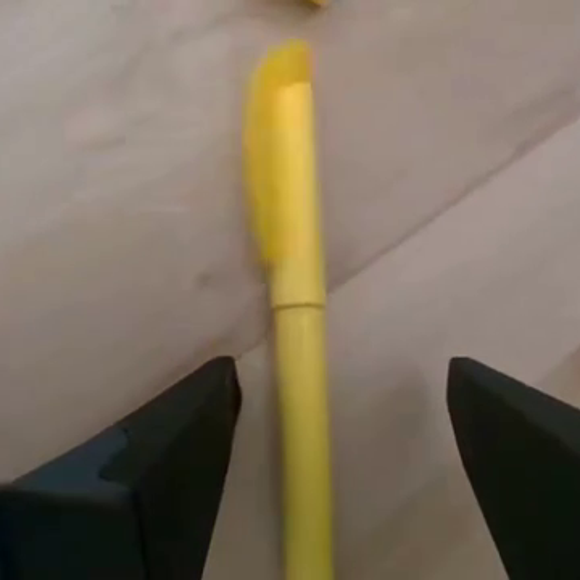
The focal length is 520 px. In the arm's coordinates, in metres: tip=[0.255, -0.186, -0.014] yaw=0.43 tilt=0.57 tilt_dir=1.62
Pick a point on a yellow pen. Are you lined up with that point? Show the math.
Yellow pen: at (292, 276)
Where the gripper would land: (345, 385)
Error right in the image ≈ -0.013 m
Error up in the image ≈ 0.021 m
Image right, in the arm's axes = (cos(yaw), sin(yaw)) = (cos(0.43), sin(0.43)) = (0.909, 0.417)
Image up, in the arm's axes = (-sin(yaw), cos(yaw)) = (-0.417, 0.909)
Move = error right · image right + error up · image up = -0.013 · (0.909, 0.417) + 0.021 · (-0.417, 0.909) = (-0.021, 0.014) m
Goal = tip + move = (0.255, -0.186) + (-0.021, 0.014) = (0.234, -0.172) m
Length of the move = √((-0.021)² + 0.014²) = 0.025 m
Lined up (within 0.02 m)? 0.025 ≥ 0.02, so no
